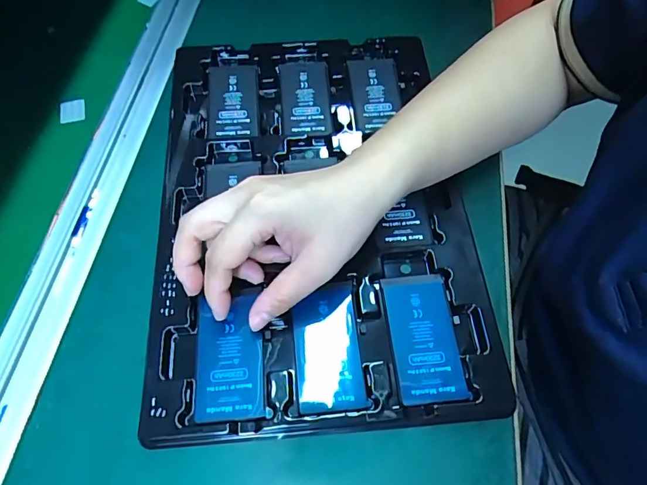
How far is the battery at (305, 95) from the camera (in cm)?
38.8
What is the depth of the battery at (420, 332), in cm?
29.4
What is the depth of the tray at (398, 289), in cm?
33.8
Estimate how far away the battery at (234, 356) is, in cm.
28.5
